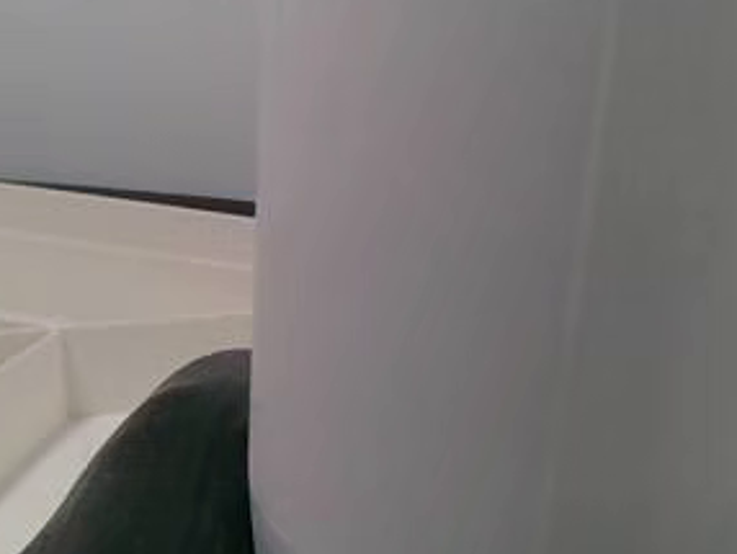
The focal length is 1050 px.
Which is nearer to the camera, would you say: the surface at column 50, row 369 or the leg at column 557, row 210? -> The leg at column 557, row 210.
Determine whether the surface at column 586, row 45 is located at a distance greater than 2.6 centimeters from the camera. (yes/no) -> Yes.
